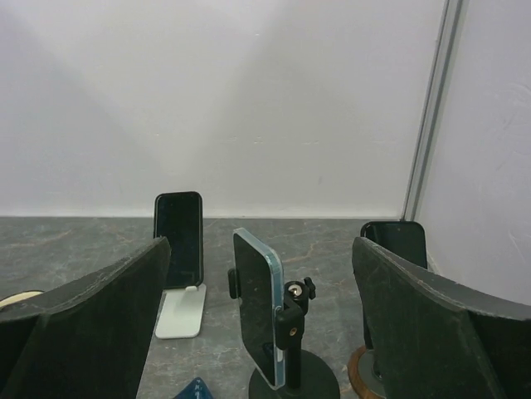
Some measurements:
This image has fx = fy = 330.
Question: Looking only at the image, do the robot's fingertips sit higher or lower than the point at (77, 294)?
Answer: Higher.

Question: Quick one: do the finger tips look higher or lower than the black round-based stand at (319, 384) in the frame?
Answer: Higher.

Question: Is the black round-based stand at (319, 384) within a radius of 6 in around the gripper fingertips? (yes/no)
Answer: No.

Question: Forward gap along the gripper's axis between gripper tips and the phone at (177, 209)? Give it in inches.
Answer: 9.4

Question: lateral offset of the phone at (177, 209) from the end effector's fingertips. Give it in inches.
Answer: left by 5.2

